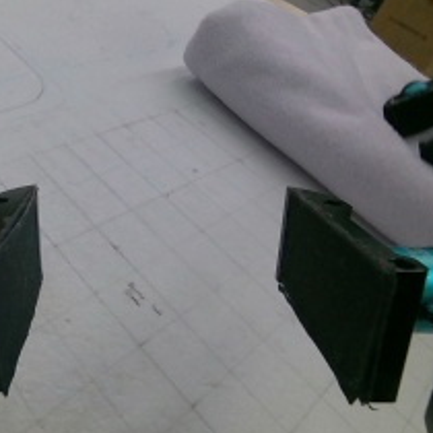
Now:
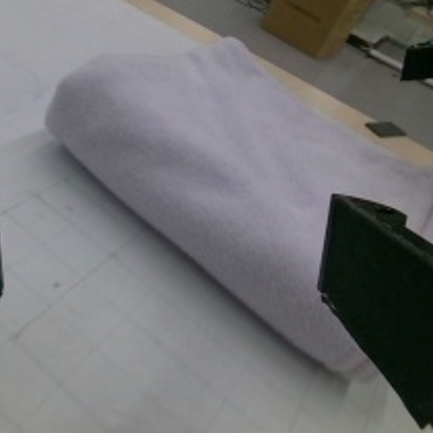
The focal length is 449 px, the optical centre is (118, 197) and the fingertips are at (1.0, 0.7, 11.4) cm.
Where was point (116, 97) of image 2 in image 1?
[252, 32]
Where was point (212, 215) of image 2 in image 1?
[331, 127]
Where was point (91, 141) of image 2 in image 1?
[227, 67]
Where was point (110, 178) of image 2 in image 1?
[240, 100]
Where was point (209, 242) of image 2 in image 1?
[326, 148]
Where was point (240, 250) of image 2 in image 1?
[354, 155]
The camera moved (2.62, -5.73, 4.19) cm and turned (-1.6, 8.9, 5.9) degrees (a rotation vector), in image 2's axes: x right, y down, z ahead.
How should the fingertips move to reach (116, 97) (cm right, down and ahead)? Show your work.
Same point in image 1: (252, 32)
Lens distortion: small
Without the rotation = (252, 32) rotated by (1.6, -8.9, -5.9) degrees = (162, 14)
Parallax in y = 14 − 97 = -83 px
Pixels from centre = 14 − 197 = -183 px
Depth = (focal length × move down − pixels from centre × move ahead) ÷ parallax = (449 × (-5.73) − (-183) × 4.19) ÷ (-83) = (-2572.77 − (-766.77)) ÷ (-83) = -1806 ÷ (-83) = 21.8 cm
Right of the camera = (x − centre x) × depth ÷ focal length = (116 − 118) × 21.8 ÷ 449 = -0.1 cm
Down from the camera = (y − centre y) × depth ÷ focal length = (97 − 197) × 21.8 ÷ 449 = -4.9 cm
Offset = (right, down, depth) − fingertips = (-0.1, -4.9, 21.8) − (1.0, 0.7, 11.4) = (-1.1, -5.6, 10.4) cm
Between the fingers? no
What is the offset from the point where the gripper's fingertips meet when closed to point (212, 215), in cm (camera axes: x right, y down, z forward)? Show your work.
Same point in image 1: (331, 127)
Lens distortion: small
Without the rotation = (331, 127) rotated by (1.6, -8.9, -5.9) degrees = (243, 101)
Parallax in y = 101 − 215 = -114 px
Pixels from centre = 101 − 197 = -96 px
Depth = (focal length × move down − pixels from centre × move ahead) ÷ parallax = (449 × (-5.73) − (-96) × 4.19) ÷ (-114) = (-2572.77 − (-402.24)) ÷ (-114) = -2170.53 ÷ (-114) = 19.0 cm
Right of the camera = (x − centre x) × depth ÷ focal length = (212 − 118) × 19.0 ÷ 449 = 4.0 cm
Down from the camera = (y − centre y) × depth ÷ focal length = (215 − 197) × 19.0 ÷ 449 = 0.8 cm
Offset = (right, down, depth) − fingertips = (4.0, 0.8, 19.0) − (1.0, 0.7, 11.4) = (3.0, 0.1, 7.6) cm
Between the fingers? no
